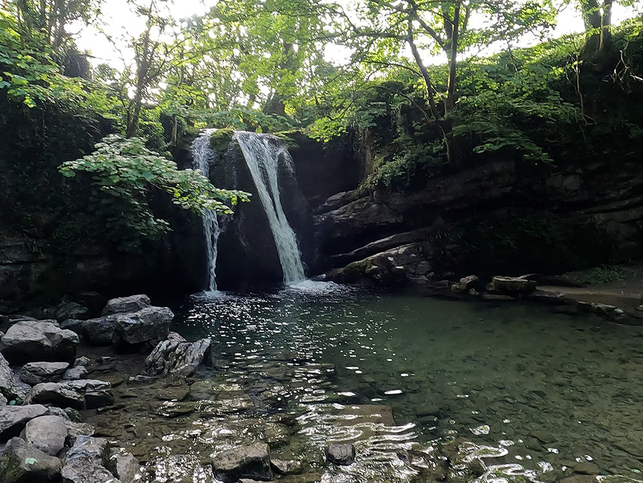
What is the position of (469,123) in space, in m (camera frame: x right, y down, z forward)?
(4.77, -3.81, 11.82)

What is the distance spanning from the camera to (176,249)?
487 inches

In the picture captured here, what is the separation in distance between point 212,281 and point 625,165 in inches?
559

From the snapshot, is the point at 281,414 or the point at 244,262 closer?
the point at 281,414

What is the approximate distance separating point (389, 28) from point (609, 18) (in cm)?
757

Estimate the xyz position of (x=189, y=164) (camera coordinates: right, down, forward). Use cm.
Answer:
(-499, -290, 1382)

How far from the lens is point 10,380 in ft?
14.3

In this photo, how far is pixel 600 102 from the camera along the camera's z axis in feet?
40.1

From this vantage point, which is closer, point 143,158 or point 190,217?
point 143,158

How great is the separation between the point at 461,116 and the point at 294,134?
8273mm

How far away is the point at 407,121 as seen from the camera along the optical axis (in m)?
14.5

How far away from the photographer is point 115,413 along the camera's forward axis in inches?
174

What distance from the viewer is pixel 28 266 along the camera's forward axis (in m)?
8.01

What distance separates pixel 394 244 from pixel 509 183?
454cm

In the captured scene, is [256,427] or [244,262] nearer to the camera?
[256,427]

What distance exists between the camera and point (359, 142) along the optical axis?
1697 centimetres

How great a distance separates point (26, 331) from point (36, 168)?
4804 millimetres

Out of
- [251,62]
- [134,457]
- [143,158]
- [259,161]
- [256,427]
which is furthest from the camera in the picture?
[259,161]

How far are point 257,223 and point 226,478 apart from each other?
456 inches

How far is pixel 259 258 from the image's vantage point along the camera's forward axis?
1412 centimetres

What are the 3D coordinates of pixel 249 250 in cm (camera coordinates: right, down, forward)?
(-273, 36, 1395)

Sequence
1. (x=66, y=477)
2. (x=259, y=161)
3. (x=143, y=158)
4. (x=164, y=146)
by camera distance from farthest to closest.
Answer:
(x=259, y=161) > (x=164, y=146) > (x=143, y=158) > (x=66, y=477)

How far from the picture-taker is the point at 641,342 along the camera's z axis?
655 cm
